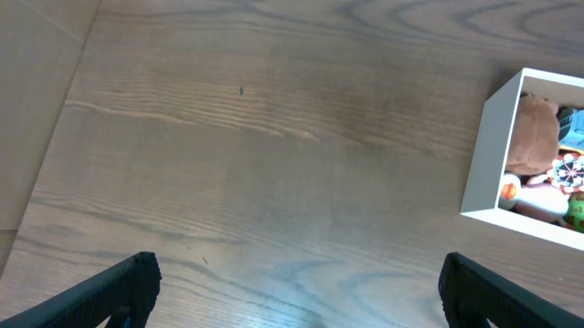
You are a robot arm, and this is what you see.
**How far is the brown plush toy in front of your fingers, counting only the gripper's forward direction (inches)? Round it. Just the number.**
11

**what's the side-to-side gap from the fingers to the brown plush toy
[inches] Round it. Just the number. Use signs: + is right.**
12

